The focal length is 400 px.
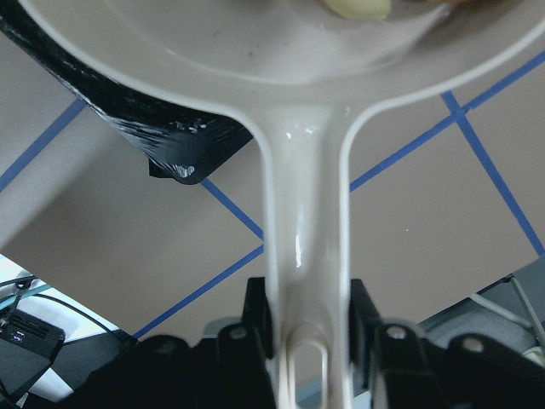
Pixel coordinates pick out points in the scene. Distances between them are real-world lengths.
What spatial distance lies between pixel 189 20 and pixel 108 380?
15.7 centimetres

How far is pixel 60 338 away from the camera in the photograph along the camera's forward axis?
60.6 cm

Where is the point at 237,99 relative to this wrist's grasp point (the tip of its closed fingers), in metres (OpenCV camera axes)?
(-0.029, -0.083, 0.009)

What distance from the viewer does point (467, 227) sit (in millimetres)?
466

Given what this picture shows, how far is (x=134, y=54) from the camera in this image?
6.91 inches

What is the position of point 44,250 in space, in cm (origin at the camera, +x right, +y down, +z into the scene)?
(-26.5, 5.3, 44.9)

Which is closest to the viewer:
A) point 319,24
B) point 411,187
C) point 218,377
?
point 218,377

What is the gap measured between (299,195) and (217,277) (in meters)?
0.354

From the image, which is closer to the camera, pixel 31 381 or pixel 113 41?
pixel 113 41

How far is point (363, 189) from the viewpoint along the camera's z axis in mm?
431

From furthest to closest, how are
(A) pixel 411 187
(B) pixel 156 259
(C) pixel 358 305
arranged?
1. (B) pixel 156 259
2. (A) pixel 411 187
3. (C) pixel 358 305

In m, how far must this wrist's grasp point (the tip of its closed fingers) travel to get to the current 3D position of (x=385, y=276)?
0.364

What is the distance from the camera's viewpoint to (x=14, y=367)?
1.910ft

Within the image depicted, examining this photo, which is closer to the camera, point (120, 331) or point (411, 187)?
point (411, 187)

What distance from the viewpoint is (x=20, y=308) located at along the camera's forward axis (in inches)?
22.71

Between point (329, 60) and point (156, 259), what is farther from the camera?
point (156, 259)

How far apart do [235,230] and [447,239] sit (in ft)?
0.822

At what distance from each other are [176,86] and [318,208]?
78 millimetres

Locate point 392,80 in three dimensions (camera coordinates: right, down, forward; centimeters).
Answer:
(5.1, -5.5, 17.8)

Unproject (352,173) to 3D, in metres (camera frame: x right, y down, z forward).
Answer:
(0.077, -0.032, 0.421)

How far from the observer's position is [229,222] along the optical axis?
1.456ft

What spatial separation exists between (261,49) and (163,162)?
0.130 metres

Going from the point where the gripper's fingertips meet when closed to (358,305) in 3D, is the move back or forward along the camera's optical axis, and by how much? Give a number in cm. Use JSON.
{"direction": "back", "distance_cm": 2.6}

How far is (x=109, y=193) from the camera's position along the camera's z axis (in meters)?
0.416

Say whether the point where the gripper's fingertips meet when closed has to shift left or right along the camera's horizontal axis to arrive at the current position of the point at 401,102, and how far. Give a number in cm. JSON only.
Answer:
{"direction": "right", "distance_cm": 3.5}

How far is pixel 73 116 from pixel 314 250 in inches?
12.50

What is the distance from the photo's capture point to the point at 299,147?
156 millimetres
